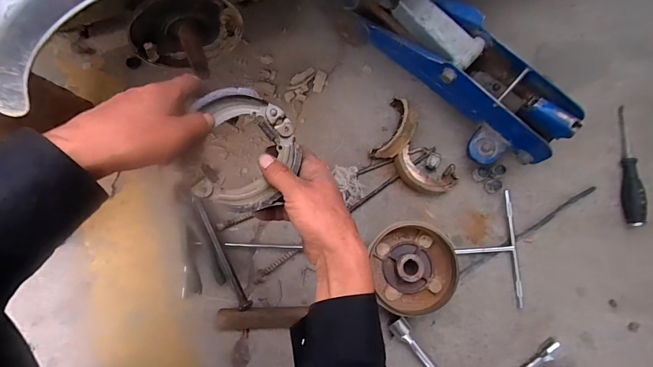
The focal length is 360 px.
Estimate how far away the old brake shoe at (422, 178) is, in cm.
61.0
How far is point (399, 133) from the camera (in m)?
0.587
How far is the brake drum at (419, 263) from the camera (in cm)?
57.1
